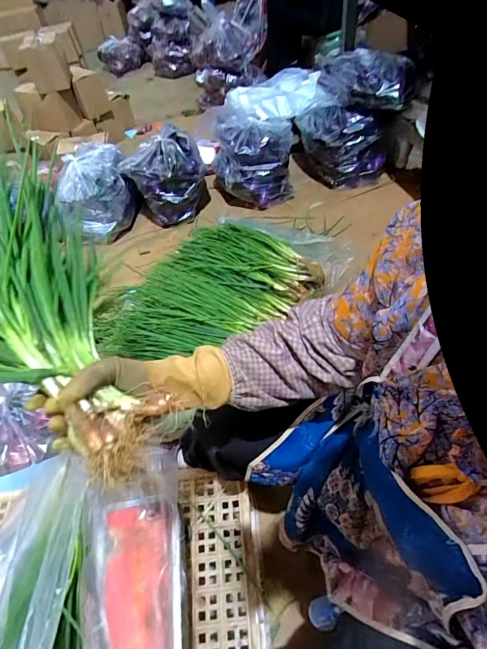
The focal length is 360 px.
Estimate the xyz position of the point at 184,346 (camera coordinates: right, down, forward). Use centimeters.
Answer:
(-14.4, 5.4, 88.1)

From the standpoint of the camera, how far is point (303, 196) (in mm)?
1512

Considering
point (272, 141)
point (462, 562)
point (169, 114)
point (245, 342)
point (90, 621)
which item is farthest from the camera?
point (169, 114)

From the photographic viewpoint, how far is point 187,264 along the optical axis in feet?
3.53

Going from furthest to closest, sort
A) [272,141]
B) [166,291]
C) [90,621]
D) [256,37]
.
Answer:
1. [256,37]
2. [272,141]
3. [166,291]
4. [90,621]

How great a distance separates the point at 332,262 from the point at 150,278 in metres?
0.52

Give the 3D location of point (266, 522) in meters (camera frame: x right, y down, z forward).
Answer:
(0.052, 0.444, 0.813)

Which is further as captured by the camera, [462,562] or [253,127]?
[253,127]

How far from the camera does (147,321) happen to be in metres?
0.95

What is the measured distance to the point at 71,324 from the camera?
14.35 inches

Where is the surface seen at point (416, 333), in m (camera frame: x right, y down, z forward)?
(0.143, 0.008, 0.299)

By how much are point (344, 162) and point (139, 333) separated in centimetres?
105.5

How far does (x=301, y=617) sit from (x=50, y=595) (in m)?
0.50

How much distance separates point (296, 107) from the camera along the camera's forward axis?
5.014 ft

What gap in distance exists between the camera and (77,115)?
1893 mm

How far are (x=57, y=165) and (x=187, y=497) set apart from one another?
1.42 meters

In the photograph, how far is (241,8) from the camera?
1966mm

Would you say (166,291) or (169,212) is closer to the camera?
(166,291)

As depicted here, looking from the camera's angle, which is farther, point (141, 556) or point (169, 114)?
point (169, 114)

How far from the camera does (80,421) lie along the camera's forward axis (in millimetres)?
322

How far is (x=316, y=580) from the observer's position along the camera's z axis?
0.72 meters

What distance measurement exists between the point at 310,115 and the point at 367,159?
292 mm

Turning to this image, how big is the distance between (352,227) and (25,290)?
1252 millimetres
